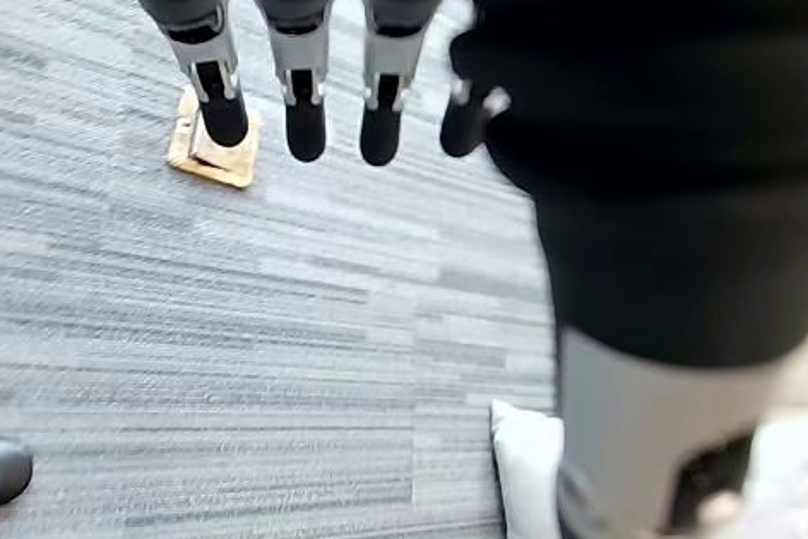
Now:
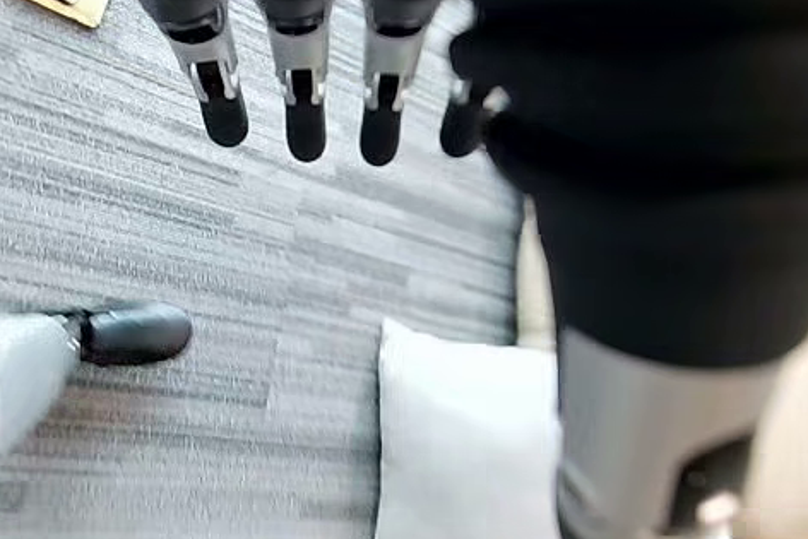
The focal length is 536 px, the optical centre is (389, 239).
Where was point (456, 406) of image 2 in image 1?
hidden
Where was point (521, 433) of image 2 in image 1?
hidden
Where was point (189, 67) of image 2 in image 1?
on the gripper
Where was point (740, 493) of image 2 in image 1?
on the gripper
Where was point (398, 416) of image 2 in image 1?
[510, 487]
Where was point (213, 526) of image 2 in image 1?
out of view
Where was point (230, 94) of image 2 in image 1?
on the gripper
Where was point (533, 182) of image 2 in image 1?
on the gripper
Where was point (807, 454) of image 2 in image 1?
out of view
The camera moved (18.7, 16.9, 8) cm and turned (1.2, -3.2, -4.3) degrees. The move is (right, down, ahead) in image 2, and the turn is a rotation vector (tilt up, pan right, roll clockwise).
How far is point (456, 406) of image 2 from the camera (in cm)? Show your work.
Match in image 1: hidden, so can't triangulate
Estimated depth ≈ 66.9 cm
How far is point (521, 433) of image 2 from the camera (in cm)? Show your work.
Match in image 1: hidden, so can't triangulate
Estimated depth ≈ 59.5 cm
